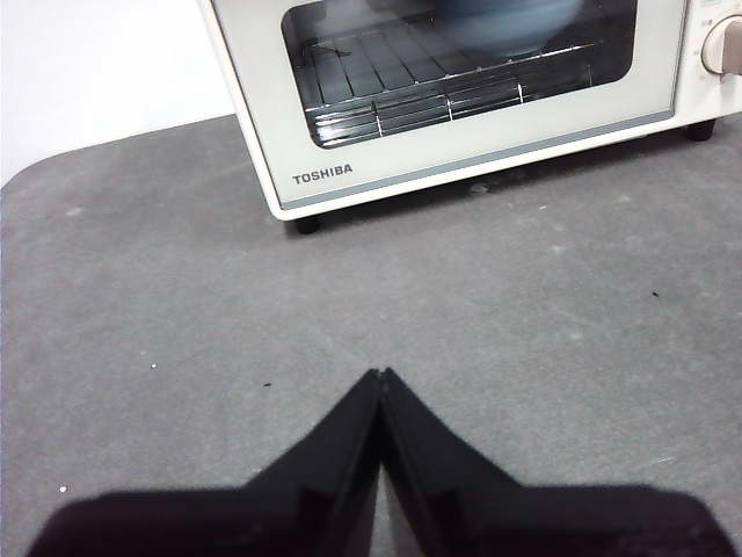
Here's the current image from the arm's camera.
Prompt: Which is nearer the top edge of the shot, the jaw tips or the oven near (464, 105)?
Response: The oven near (464, 105)

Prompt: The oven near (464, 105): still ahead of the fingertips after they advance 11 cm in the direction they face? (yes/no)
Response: Yes

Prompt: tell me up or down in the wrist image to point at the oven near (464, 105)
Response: Up

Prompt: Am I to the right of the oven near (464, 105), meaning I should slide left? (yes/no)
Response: No

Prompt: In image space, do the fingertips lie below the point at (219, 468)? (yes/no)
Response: No

